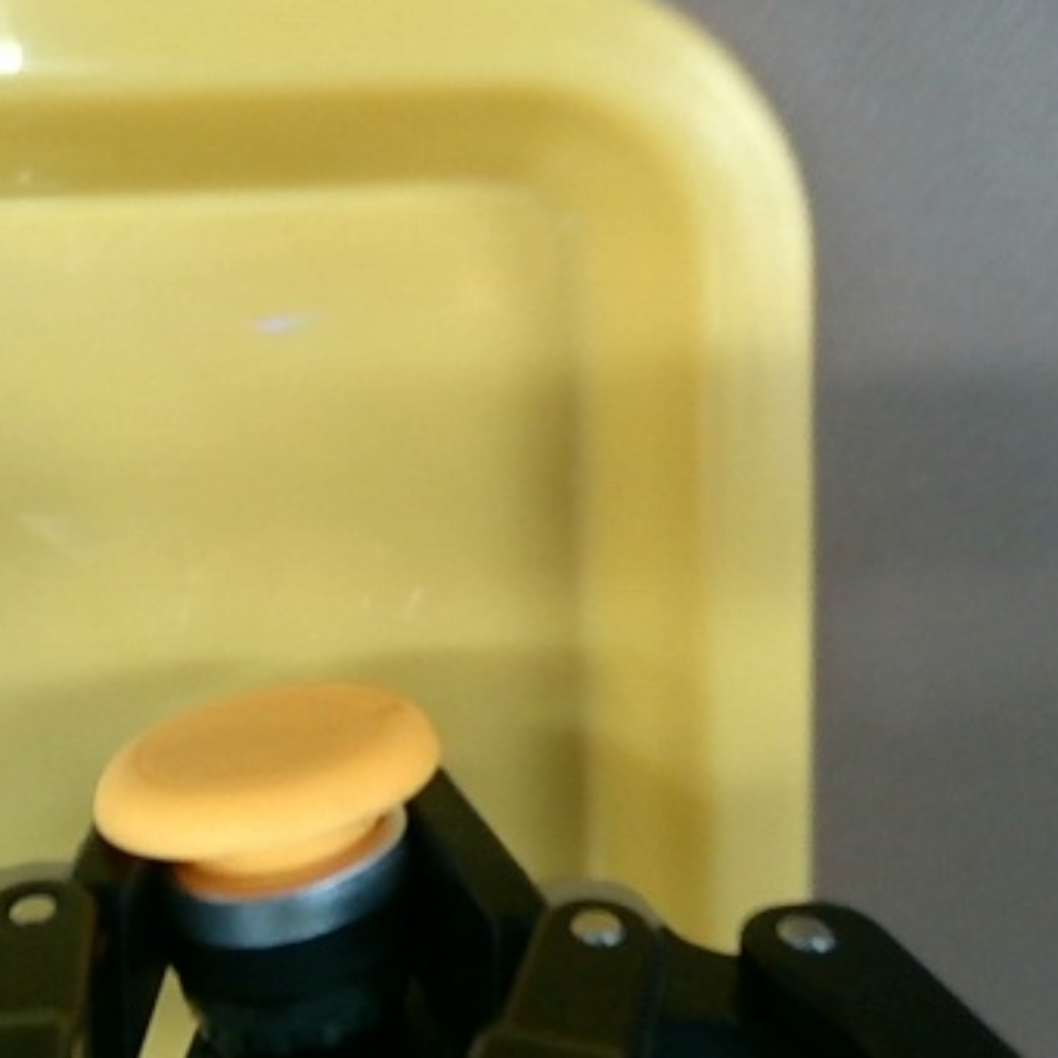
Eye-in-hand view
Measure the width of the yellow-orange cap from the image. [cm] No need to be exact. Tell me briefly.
Something like 4 centimetres.

